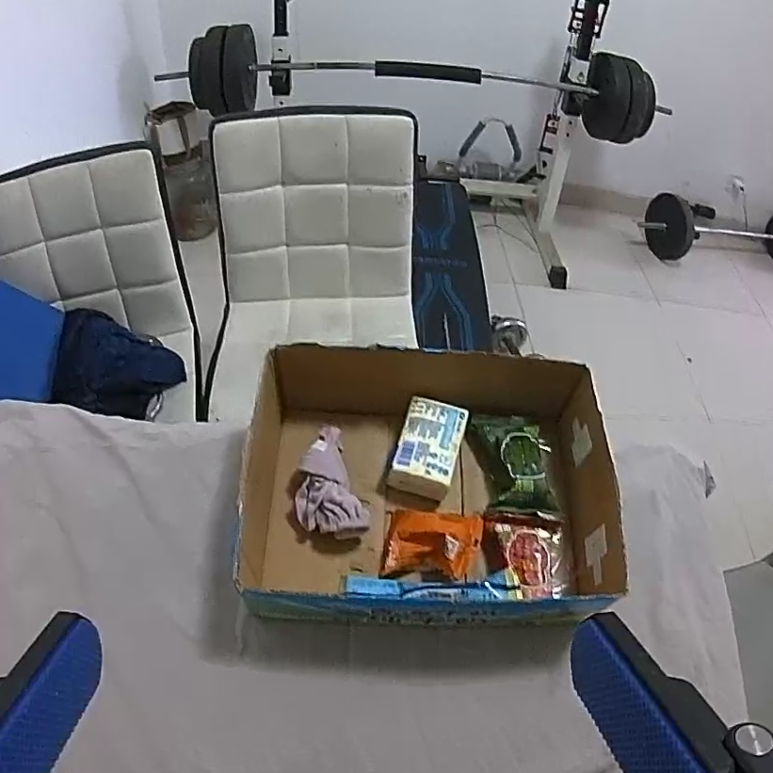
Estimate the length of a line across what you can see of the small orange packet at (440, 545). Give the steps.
Actual span ≈ 8.8 cm
Edges: (386, 541), (477, 549)
Span in the image = sqrt((477 - 386)^2 + (549 - 541)^2) = 91 px
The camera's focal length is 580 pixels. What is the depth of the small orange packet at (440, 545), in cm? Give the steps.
Depth = focal length * actual span / span in the image = 580 * 8.8 / 91 = 56.1 cm
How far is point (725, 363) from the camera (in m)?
1.69
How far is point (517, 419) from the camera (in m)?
0.62
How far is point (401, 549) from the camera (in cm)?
54.6
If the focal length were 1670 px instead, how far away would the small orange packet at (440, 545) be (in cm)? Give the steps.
Depth = focal length * actual span / span in the image = 1670 * 8.8 / 91 = 161.5 cm
